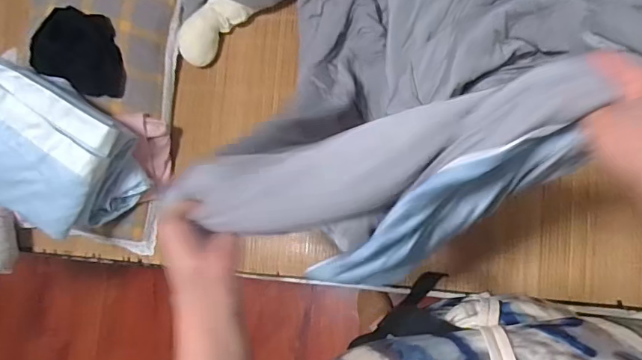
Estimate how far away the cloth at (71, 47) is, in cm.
90.8
